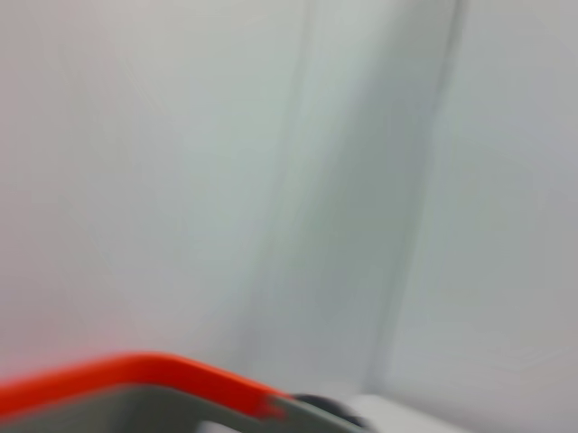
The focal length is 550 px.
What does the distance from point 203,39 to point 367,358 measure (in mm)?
596

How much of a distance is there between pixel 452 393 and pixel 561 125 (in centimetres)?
43.8

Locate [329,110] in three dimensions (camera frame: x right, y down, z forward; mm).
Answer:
(51, -123, 613)

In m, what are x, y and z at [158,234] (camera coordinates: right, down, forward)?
(-0.101, 0.012, 0.445)

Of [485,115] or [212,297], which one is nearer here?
[212,297]

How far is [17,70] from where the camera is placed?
1.062 feet

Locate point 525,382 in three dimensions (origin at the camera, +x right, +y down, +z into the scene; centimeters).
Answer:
(36.0, 24.1, 82.6)

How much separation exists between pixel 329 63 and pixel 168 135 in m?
0.23

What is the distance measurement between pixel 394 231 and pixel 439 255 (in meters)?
0.09

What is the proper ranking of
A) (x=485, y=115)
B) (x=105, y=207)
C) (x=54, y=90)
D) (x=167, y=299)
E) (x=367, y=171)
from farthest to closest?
(x=485, y=115) → (x=367, y=171) → (x=167, y=299) → (x=105, y=207) → (x=54, y=90)

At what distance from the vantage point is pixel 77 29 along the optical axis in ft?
1.14

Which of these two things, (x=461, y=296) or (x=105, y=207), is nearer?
(x=105, y=207)

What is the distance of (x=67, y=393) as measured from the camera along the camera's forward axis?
388 mm

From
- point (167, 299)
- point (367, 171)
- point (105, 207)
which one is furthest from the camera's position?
point (367, 171)

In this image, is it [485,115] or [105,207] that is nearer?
[105,207]

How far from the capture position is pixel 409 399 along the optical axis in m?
0.91

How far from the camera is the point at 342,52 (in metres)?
0.61

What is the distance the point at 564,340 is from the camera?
0.80 meters

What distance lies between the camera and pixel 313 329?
27.60 inches

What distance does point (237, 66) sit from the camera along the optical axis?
1.552 ft

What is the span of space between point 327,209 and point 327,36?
198 millimetres

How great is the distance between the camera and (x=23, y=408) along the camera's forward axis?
1.187 feet

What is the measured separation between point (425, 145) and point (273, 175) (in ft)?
1.31
